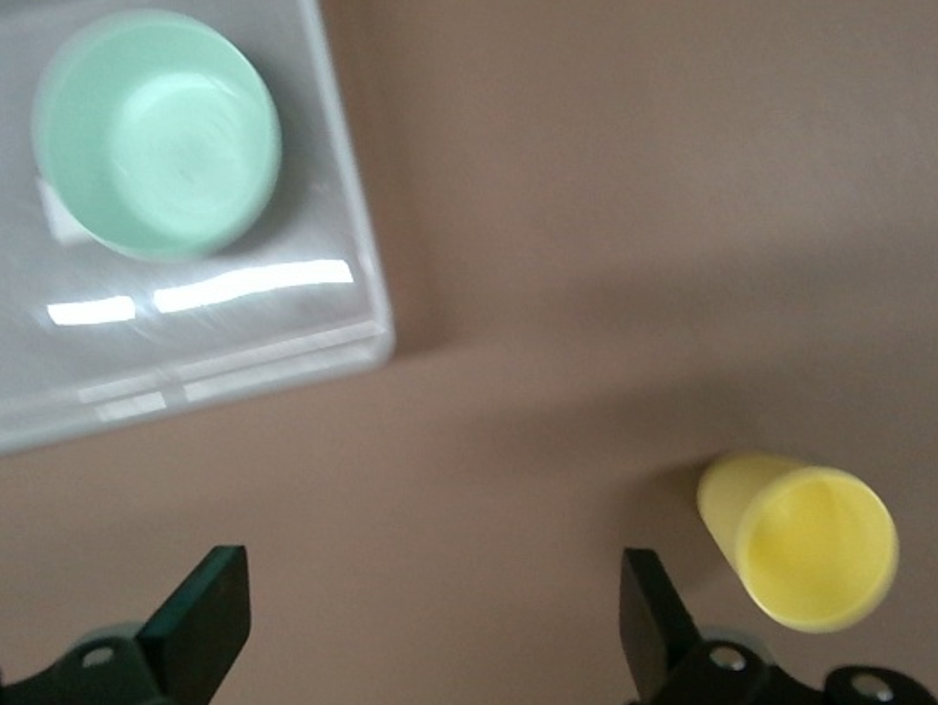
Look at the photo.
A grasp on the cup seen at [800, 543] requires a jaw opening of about 7.4 cm.
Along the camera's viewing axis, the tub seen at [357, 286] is 38.5 cm out.
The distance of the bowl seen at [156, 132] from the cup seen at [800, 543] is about 42.5 cm.
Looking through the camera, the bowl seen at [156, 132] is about 37.6 cm away.
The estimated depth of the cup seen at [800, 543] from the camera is 36.5 cm.
